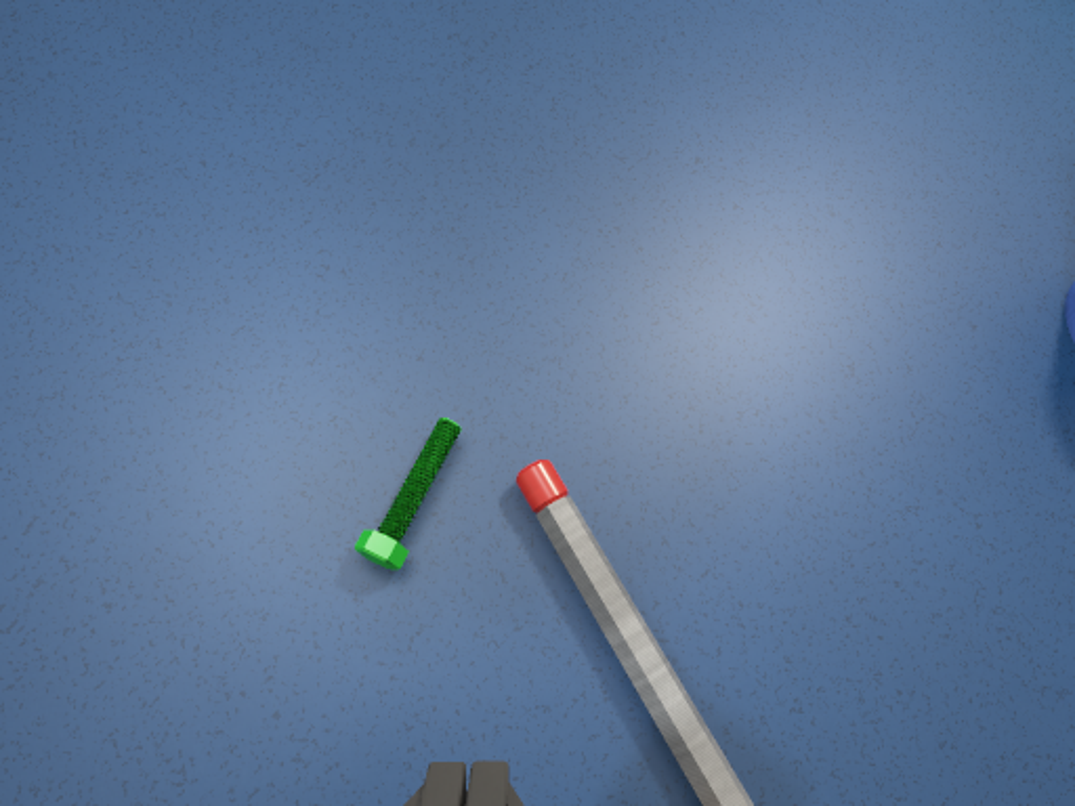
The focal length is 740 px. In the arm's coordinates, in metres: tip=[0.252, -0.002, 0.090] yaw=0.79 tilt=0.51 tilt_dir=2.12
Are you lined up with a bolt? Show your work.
Bolt: pixel (408, 500)
Going straight down, the gripper lands at: (459, 778)
Gap right in the image ≈ -0.013 m
Gap up in the image ≈ 0.055 m
Image right, in the arm's axes = (cos(yaw), sin(yaw)) = (cos(0.79), sin(0.79)) = (0.704, 0.710)
Image up, in the arm's axes = (-sin(yaw), cos(yaw)) = (-0.710, 0.704)
Move = gap right · image right + gap up · image up = -0.013 · (0.704, 0.710) + 0.055 · (-0.710, 0.704) = (-0.048, 0.029) m
Goal = tip + move = (0.252, -0.002) + (-0.048, 0.029) = (0.204, 0.027) m
Length of the move = √((-0.048)² + 0.029²) = 0.056 m
Lined up (within 0.02 m)? 0.056 ≥ 0.02, so no
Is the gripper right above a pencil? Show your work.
Pencil: pixel (630, 639)
Going straight down, the gripper lands at: (459, 778)
Gap right in the image ≈ 0.034 m
Gap up in the image ≈ 0.027 m
Image right, in the arm's axes = (cos(yaw), sin(yaw)) = (cos(0.79), sin(0.79)) = (0.704, 0.710)
Image up, in the arm's axes = (-sin(yaw), cos(yaw)) = (-0.710, 0.704)
Move = gap right · image right + gap up · image up = 0.034 · (0.704, 0.710) + 0.027 · (-0.710, 0.704) = (0.005, 0.043) m
Goal = tip + move = (0.252, -0.002) + (0.005, 0.043) = (0.257, 0.041) m
Length of the move = √(0.005² + 0.043²) = 0.043 m
Lined up (within 0.02 m)? 0.043 ≥ 0.02, so no
